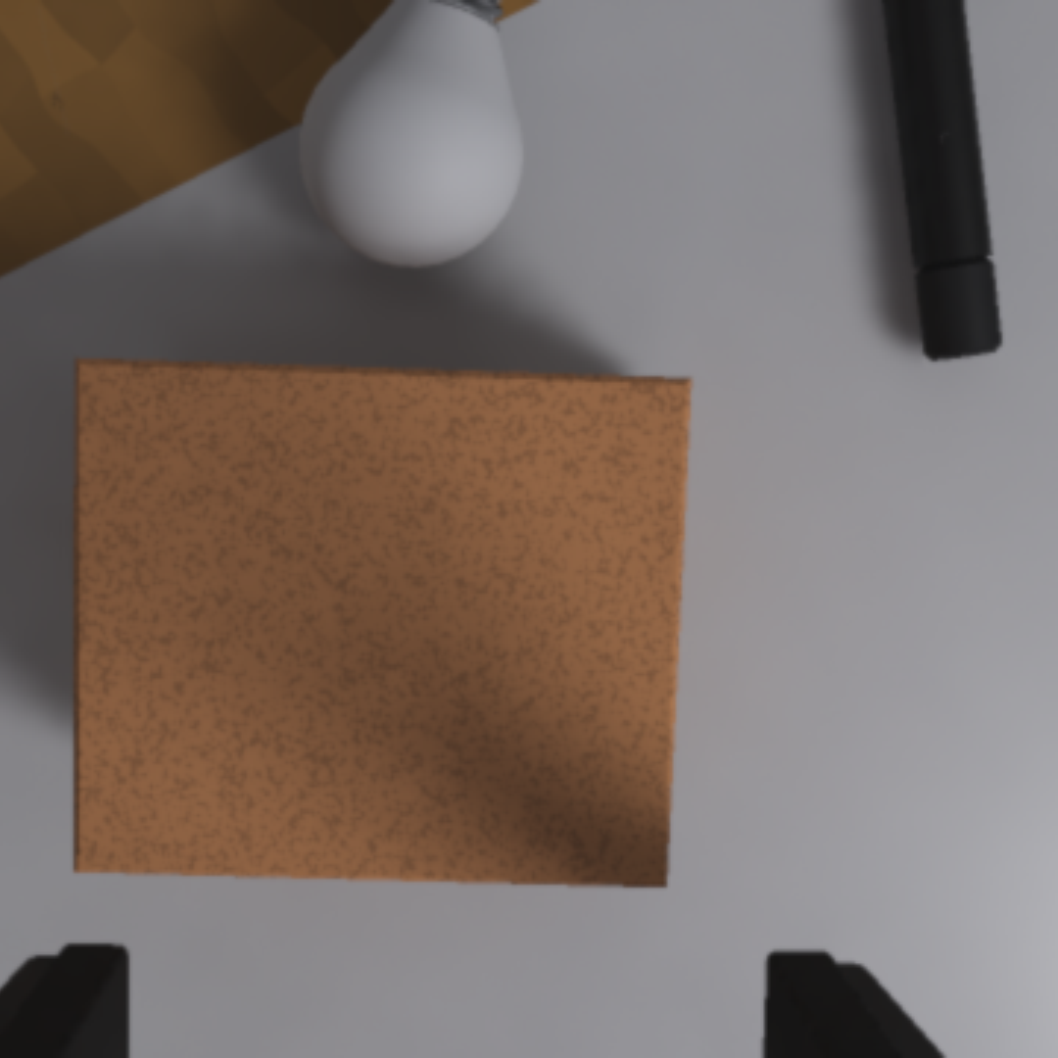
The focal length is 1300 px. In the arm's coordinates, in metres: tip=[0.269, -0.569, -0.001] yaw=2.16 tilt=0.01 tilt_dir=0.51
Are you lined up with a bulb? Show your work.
Bulb: pixel (415, 136)
Going straight down, the gripper lands at: (450, 845)
Gap right in the picture ~ -0.005 m
Gap up in the picture ~ 0.096 m
Picture right, in the arm's axes = (cos(yaw), sin(yaw)) = (cos(2.16), sin(2.16)) = (-0.556, 0.831)
Picture up, in the arm's axes = (-sin(yaw), cos(yaw)) = (-0.831, -0.556)
Move = gap right * picture right + gap up * picture up = -0.005 * (-0.556, 0.831) + 0.096 * (-0.831, -0.556) = (-0.077, -0.058) m
Goal = tip + move = (0.269, -0.569) + (-0.077, -0.058) = (0.192, -0.627) m
Length of the move = sqrt((-0.077)**2 + (-0.058)**2) = 0.096 m
Lined up (within 0.02 m)? 0.096 >= 0.02, so no
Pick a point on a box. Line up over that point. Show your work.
Box: pixel (377, 621)
Going straight down, the gripper lands at: (450, 845)
Gap right in the picture ~ -0.008 m
Gap up in the picture ~ 0.040 m
Picture right, in the arm's axes = (cos(yaw), sin(yaw)) = (cos(2.16), sin(2.16)) = (-0.556, 0.831)
Picture up, in the arm's axes = (-sin(yaw), cos(yaw)) = (-0.831, -0.556)
Move = gap right * picture right + gap up * picture up = -0.008 * (-0.556, 0.831) + 0.040 * (-0.831, -0.556) = (-0.029, -0.029) m
Goal = tip + move = (0.269, -0.569) + (-0.029, -0.029) = (0.240, -0.598) m
Length of the move = sqrt((-0.029)**2 + (-0.029)**2) = 0.041 m
Lined up to begin with (within 0.02 m)? 0.041 >= 0.02, so no
